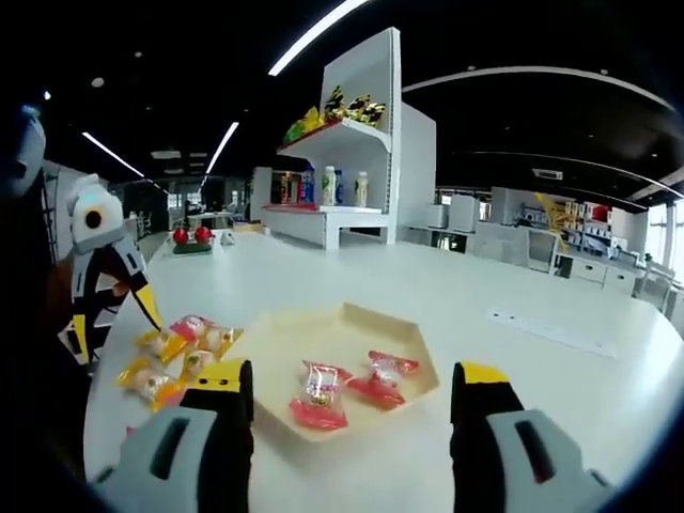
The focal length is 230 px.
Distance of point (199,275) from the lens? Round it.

0.46 meters

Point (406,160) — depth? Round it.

2.71 meters

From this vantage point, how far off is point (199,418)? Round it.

0.04 meters

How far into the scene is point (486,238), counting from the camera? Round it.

1.57 meters

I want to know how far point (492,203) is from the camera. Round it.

4.66 meters

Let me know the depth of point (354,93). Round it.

1.07 meters

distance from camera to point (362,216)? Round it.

0.93 meters

